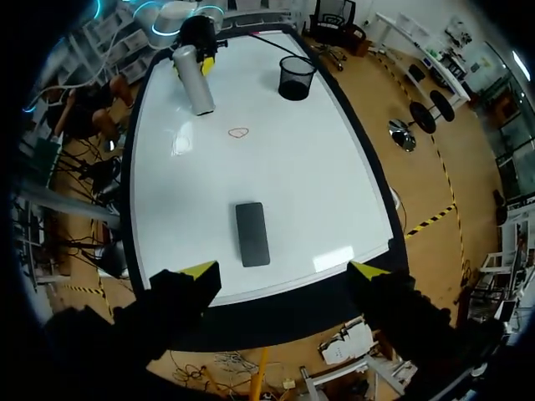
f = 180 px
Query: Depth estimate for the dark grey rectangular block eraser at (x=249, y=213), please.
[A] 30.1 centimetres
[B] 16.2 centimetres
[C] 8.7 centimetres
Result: A
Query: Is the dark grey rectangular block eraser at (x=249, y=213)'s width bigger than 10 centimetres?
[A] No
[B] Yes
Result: A
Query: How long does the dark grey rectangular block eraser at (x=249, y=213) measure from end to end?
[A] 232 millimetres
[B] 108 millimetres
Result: B
